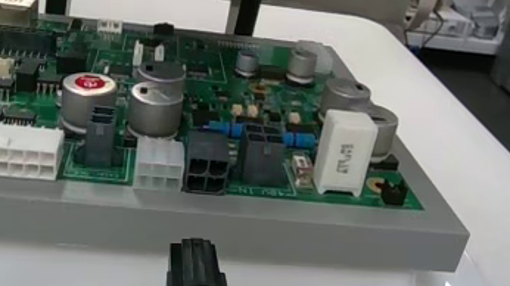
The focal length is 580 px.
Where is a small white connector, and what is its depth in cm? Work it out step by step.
Pixel: (154, 162)
Edge pixels: (157, 189), (162, 140)
Apparent size = sqrt((162 - 157)^2 + (189 - 140)^2) = 49 px
True size ≈ 1.5 cm
Distance = focal length * true size / apparent size = 580 * 1.5 / 49 = 17.8 cm
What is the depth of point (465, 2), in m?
2.962
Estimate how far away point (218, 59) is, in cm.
27.3
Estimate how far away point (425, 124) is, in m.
0.609
